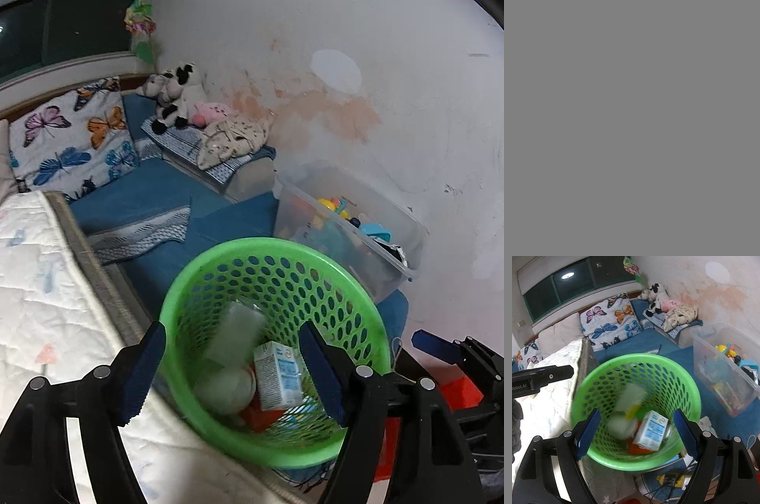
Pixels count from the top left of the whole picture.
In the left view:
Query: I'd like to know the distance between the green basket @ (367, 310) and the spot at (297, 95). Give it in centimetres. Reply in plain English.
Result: The green basket @ (367, 310) and the spot at (297, 95) sit about 79.5 centimetres from each other.
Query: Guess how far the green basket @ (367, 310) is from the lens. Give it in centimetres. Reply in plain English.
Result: The z-distance from the camera to the green basket @ (367, 310) is 28.7 centimetres.
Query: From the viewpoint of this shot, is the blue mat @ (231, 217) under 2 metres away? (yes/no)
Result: Yes
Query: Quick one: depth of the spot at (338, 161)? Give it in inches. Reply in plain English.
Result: From the lens, the spot at (338, 161) is about 30.2 inches away.
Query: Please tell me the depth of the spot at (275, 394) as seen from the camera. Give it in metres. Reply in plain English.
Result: The spot at (275, 394) is at a depth of 0.299 metres.
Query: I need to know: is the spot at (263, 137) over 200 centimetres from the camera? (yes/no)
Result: No
